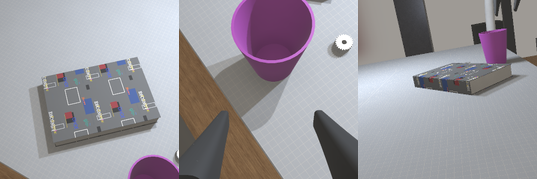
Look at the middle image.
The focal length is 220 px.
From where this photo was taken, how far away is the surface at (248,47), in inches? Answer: 11.7 in
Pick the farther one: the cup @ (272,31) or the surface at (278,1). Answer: The cup @ (272,31)
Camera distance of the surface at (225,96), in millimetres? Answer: 326 mm
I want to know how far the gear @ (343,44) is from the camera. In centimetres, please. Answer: 32.7 cm
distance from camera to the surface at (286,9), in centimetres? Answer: 27.1 cm
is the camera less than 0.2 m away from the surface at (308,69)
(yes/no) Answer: No
